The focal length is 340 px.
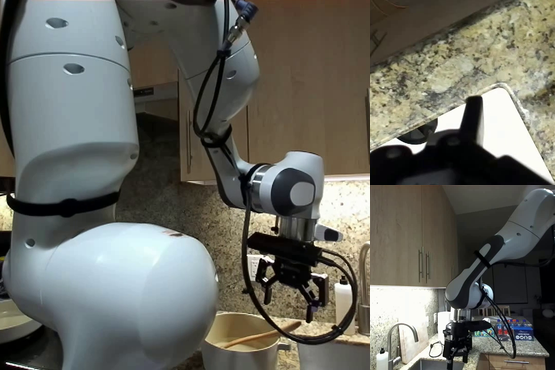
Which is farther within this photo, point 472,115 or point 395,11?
point 395,11

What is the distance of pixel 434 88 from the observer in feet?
1.428

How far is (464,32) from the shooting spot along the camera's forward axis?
1.332 ft

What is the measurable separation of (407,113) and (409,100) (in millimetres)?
18

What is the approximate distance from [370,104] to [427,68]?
85mm

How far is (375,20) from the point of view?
1.261m

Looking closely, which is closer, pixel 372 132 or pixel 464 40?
pixel 464 40

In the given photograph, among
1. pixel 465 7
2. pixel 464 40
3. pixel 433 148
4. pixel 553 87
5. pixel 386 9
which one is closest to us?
pixel 433 148

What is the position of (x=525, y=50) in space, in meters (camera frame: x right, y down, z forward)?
(0.080, -0.053, 0.416)

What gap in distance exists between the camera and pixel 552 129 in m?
0.465

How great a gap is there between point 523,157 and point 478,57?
17.7 cm

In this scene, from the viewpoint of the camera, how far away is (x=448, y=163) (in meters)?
0.110

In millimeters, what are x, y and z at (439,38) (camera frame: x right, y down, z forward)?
(-26, -65, 411)

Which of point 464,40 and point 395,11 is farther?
point 395,11

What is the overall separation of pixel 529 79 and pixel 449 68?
103 millimetres

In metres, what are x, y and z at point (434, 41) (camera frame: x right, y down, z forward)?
(-0.032, -0.062, 0.413)

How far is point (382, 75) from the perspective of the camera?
427 millimetres

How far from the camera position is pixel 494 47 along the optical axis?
0.414 m

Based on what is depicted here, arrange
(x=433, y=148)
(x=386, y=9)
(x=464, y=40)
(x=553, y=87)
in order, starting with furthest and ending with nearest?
(x=386, y=9) → (x=553, y=87) → (x=464, y=40) → (x=433, y=148)

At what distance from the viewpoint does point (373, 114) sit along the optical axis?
0.448 meters

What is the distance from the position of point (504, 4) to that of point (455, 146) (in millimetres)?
312

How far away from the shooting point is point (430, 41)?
0.414m

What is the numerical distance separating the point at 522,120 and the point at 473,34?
0.142m
